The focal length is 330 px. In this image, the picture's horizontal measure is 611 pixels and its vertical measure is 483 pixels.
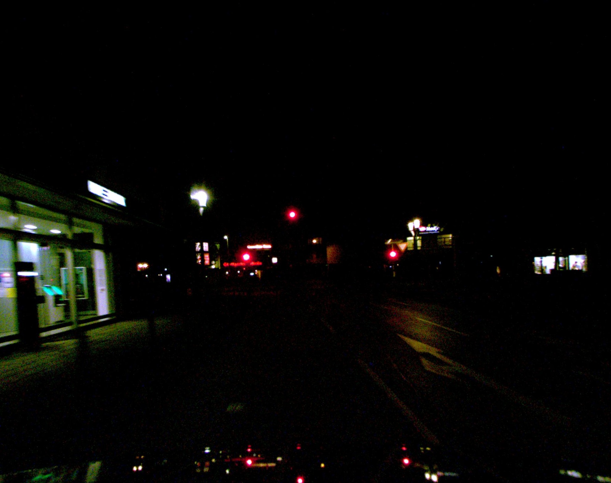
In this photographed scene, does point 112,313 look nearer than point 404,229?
Yes

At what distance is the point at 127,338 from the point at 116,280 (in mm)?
3736

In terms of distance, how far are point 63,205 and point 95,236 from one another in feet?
14.3

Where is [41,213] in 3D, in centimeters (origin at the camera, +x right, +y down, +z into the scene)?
(-672, -71, 817)

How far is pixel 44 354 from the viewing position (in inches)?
269

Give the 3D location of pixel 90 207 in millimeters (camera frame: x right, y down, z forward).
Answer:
(-5070, -784, 7656)

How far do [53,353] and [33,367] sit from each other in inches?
51.7

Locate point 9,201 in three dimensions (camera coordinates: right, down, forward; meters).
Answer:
(-6.52, -0.88, 7.07)

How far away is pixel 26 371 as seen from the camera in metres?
5.56

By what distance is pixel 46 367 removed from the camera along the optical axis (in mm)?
5749

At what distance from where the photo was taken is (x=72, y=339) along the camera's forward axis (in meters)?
8.53

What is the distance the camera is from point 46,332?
7.98 metres

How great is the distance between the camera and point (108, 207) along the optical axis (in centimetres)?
846

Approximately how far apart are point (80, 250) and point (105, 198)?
2.49m

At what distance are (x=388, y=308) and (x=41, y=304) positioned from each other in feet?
40.1

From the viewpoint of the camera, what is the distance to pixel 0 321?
31.0 ft

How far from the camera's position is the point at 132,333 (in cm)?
911

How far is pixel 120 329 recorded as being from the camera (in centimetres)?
997

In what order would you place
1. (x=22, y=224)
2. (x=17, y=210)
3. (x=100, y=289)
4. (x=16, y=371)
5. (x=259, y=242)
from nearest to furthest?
(x=16, y=371) < (x=17, y=210) < (x=22, y=224) < (x=100, y=289) < (x=259, y=242)

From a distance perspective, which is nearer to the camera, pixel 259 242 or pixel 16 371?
pixel 16 371

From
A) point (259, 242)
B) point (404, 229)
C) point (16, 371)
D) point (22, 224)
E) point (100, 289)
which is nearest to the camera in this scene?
point (16, 371)

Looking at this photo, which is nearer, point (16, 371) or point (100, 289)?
point (16, 371)

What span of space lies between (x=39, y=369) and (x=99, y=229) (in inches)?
266
